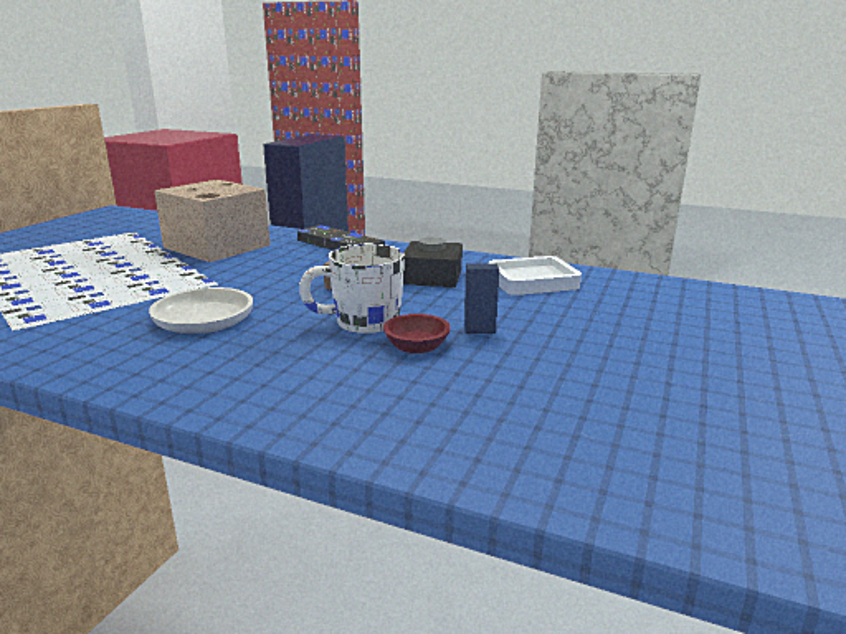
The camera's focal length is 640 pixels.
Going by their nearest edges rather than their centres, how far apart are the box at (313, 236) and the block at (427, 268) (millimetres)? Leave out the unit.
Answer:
70
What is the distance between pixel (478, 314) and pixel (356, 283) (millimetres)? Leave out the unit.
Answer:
121
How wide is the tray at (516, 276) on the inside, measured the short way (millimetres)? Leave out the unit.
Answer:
63
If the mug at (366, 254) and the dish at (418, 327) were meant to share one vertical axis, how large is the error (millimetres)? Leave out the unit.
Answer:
75
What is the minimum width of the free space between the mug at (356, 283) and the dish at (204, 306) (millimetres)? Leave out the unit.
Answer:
61
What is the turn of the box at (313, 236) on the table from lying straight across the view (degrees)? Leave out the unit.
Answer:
39
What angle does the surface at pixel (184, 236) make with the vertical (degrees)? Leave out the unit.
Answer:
0
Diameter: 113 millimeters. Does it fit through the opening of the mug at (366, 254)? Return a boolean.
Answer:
false
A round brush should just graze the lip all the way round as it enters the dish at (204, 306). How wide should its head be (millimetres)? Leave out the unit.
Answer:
91
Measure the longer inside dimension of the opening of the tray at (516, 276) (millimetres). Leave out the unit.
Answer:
77
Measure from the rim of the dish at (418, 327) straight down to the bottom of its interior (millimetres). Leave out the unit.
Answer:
13
